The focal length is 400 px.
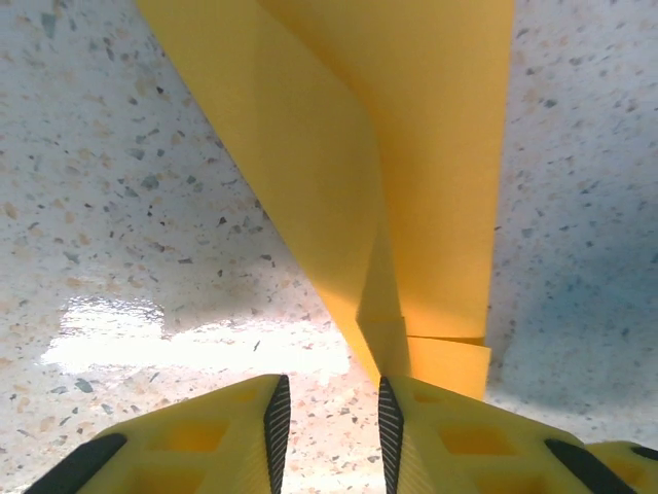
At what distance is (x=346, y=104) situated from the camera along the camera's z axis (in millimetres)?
100

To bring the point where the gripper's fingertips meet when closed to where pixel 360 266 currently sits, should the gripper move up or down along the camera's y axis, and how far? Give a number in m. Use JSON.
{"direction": "up", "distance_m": 0.029}

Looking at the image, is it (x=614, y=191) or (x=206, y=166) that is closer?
(x=206, y=166)

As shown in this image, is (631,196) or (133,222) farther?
(631,196)

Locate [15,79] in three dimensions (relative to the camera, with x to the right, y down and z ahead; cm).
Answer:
(-6.4, -3.4, 8.1)

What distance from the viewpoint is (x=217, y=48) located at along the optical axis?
3.48 inches

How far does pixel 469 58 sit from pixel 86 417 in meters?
0.14

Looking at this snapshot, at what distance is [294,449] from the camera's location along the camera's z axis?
0.13 meters

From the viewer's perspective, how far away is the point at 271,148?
0.321 feet

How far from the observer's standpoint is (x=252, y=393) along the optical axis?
7.8cm

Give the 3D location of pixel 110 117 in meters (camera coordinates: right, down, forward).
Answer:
(-0.048, -0.028, 0.088)

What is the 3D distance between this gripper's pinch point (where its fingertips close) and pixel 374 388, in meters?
0.04

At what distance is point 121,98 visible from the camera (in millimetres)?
87

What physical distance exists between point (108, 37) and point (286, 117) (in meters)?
0.04

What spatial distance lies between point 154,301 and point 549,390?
0.15 m

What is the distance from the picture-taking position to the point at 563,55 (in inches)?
4.39

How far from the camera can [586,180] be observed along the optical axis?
0.13 meters

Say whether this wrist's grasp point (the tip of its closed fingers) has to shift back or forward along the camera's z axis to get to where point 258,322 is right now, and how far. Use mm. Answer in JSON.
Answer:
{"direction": "forward", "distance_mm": 20}

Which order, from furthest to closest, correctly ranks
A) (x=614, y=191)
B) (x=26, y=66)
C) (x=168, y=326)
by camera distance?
(x=614, y=191) → (x=168, y=326) → (x=26, y=66)

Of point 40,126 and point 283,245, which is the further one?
point 283,245

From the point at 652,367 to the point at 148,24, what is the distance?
22.0 centimetres

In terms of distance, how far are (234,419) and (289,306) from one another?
4.8 cm

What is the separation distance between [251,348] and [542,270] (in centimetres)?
9.9

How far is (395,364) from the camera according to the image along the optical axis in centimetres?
12.5

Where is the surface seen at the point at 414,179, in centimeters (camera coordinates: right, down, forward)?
(2.4, -1.8, 11.1)

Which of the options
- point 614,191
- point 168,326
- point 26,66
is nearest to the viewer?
point 26,66

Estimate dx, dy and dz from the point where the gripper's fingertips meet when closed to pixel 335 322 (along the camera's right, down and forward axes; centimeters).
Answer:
(0.1, -1.2, 2.6)
